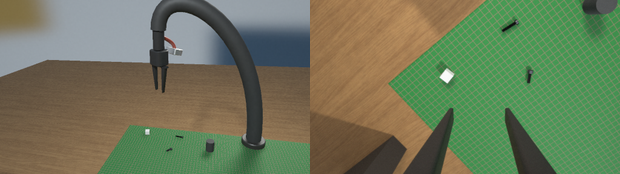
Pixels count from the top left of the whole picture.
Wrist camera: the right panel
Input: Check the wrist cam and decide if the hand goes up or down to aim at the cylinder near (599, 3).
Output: Go up.
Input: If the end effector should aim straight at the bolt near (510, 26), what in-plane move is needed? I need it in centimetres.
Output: Move 5.5 cm to the right and 5.9 cm up.
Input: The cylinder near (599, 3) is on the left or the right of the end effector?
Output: Confirmed: right.
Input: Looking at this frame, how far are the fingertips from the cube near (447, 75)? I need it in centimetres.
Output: The cube near (447, 75) is 21.3 cm away.
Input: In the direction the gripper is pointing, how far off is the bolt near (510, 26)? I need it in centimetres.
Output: 21.3 cm more.
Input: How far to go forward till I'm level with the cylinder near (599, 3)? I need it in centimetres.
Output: 17.5 cm forward.
